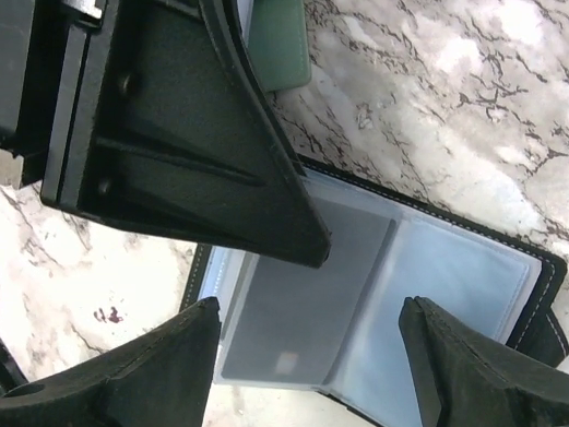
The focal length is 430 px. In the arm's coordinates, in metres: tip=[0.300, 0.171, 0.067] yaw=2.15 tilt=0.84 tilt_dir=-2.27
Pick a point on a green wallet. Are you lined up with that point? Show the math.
Green wallet: at (277, 44)
Spot straight below the gripper: (347, 289)
Gap right in the picture ≈ -0.032 m
Gap up in the picture ≈ 0.110 m
Picture right, in the arm's axes = (cos(yaw), sin(yaw)) = (cos(2.15), sin(2.15)) = (-0.547, 0.837)
Picture up, in the arm's axes = (-sin(yaw), cos(yaw)) = (-0.837, -0.547)
Move = gap right × picture right + gap up × picture up = -0.032 × (-0.547, 0.837) + 0.110 × (-0.837, -0.547) = (-0.075, -0.087) m
Goal = tip + move = (0.300, 0.171) + (-0.075, -0.087) = (0.225, 0.084) m
Distance to move = √((-0.075)² + (-0.087)²) = 0.115 m
Lined up (within 0.02 m)? 0.115 ≥ 0.02, so no
